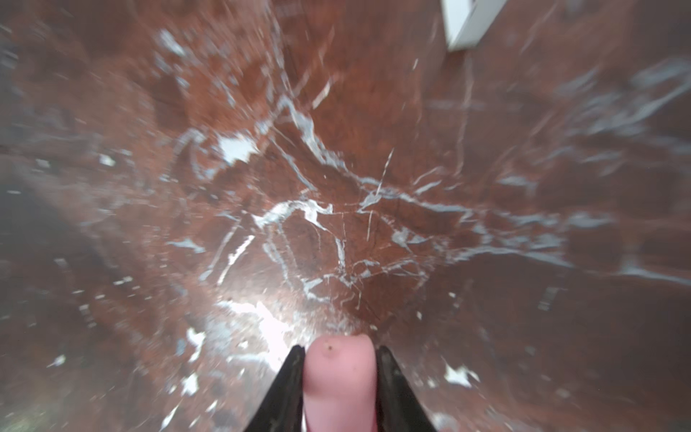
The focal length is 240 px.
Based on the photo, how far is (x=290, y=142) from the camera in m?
0.128

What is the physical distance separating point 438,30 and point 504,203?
8.6 cm

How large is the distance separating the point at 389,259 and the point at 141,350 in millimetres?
147

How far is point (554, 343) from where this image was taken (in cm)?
11.6

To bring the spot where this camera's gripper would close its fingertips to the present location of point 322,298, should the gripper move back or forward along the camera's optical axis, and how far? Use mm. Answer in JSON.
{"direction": "forward", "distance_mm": 32}

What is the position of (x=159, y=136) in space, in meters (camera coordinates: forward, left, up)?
(0.136, 0.099, 0.043)

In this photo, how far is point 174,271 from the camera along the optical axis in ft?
0.446

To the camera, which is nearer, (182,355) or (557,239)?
(557,239)

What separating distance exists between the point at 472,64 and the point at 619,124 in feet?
0.233

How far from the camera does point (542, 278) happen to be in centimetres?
11.6

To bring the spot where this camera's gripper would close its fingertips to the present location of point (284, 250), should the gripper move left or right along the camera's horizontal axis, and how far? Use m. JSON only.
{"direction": "left", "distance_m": 0.027}

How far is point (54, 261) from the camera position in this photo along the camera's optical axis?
14.4 centimetres

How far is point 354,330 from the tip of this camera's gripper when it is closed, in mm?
32

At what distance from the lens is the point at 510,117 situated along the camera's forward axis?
117 millimetres

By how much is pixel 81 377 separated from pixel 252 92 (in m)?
0.184

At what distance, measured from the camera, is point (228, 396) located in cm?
13.3

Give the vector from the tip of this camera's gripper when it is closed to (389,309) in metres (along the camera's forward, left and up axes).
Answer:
(0.029, -0.028, 0.007)

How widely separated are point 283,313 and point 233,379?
1.77 inches

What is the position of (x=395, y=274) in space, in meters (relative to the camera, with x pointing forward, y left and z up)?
(0.123, -0.030, -0.027)

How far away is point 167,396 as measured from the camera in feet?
0.450

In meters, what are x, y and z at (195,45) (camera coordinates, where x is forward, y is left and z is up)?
(0.133, 0.077, 0.088)

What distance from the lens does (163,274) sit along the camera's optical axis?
0.448 feet

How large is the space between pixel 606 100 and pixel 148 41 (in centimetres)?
23.5

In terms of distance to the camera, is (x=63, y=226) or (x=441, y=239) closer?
(x=441, y=239)
